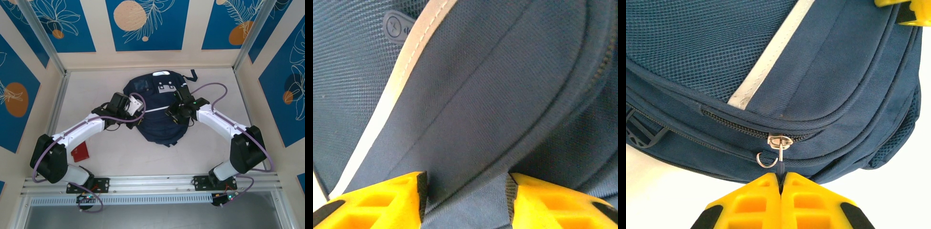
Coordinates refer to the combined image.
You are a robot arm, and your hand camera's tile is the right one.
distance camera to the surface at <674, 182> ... 189 millimetres
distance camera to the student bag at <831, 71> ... 113 millimetres
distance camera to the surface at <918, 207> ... 237 millimetres
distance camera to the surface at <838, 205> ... 62 millimetres
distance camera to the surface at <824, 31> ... 119 millimetres
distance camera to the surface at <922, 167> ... 251 millimetres
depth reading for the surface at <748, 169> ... 137 millimetres
